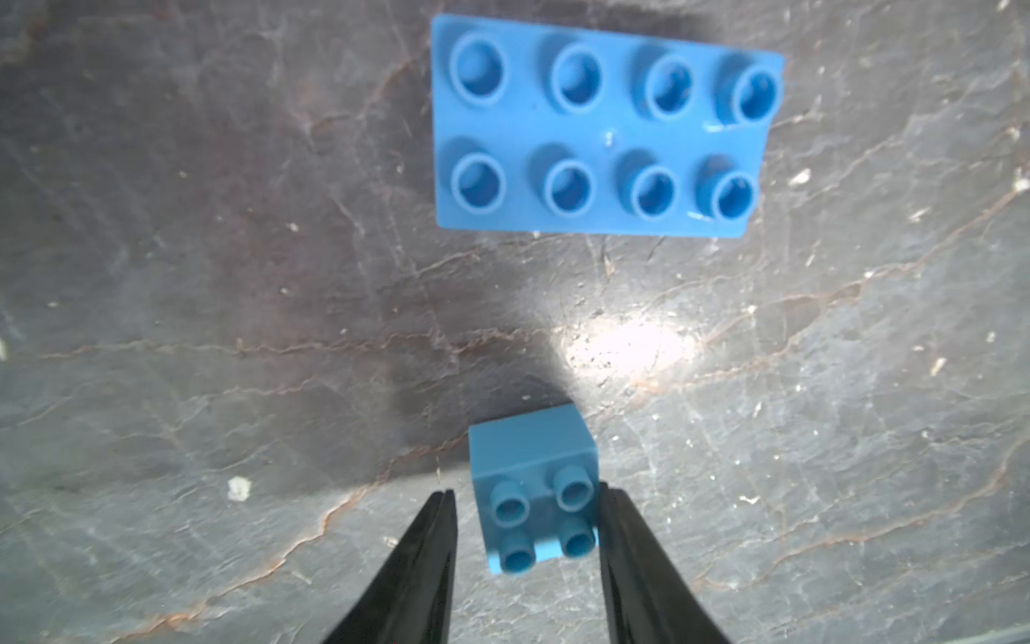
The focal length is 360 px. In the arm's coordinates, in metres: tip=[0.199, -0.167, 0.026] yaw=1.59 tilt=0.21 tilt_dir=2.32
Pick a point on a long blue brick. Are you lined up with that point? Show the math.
Long blue brick: pixel (602, 127)
Going straight down, the gripper lands at: (520, 518)
Offset right in the picture ≈ 0.015 m
Offset up in the picture ≈ 0.088 m
Picture right, in the arm's axes = (cos(yaw), sin(yaw)) = (cos(1.59), sin(1.59)) = (-0.019, 1.000)
Picture up, in the arm's axes = (-sin(yaw), cos(yaw)) = (-1.000, -0.019)
Move = offset right × picture right + offset up × picture up = 0.015 × (-0.019, 1.000) + 0.088 × (-1.000, -0.019) = (-0.088, 0.013) m
Target = tip + move = (0.199, -0.167) + (-0.088, 0.013) = (0.111, -0.154) m
Distance to move = √((-0.088)² + 0.013²) = 0.089 m
Lined up (within 0.02 m)? 0.089 ≥ 0.02, so no
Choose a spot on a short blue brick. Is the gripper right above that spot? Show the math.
Short blue brick: pixel (535, 490)
Going straight down, the gripper lands at: (520, 518)
Offset right in the picture ≈ 0.003 m
Offset up in the picture ≈ 0.012 m
Picture right, in the arm's axes = (cos(yaw), sin(yaw)) = (cos(1.59), sin(1.59)) = (-0.019, 1.000)
Picture up, in the arm's axes = (-sin(yaw), cos(yaw)) = (-1.000, -0.019)
Move = offset right × picture right + offset up × picture up = 0.003 × (-0.019, 1.000) + 0.012 × (-1.000, -0.019) = (-0.012, 0.003) m
Target = tip + move = (0.199, -0.167) + (-0.012, 0.003) = (0.187, -0.164) m
Distance to move = √((-0.012)² + 0.003²) = 0.012 m
Lined up (within 0.02 m)? 0.012 < 0.02, so yes
